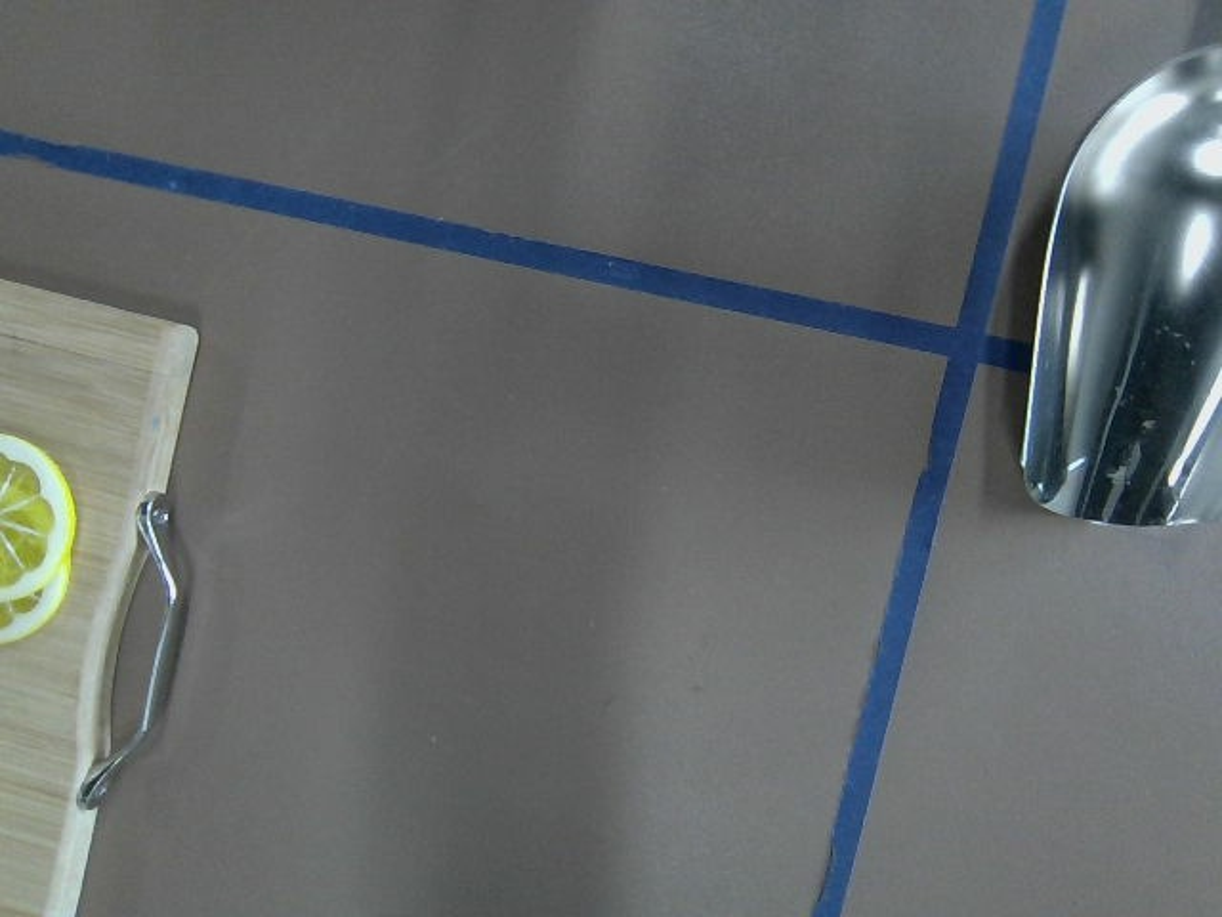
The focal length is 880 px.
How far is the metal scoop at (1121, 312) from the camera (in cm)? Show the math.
Real size ~ 13.9 cm
Opposite edges: (1121, 98), (1121, 524)
Apparent size = 524 - 98 = 426 px
Distance = focal length * real size / apparent size = 880 * 13.9 / 426 = 28.7 cm
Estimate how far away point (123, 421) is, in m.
0.319
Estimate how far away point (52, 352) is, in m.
0.319
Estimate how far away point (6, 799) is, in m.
0.332
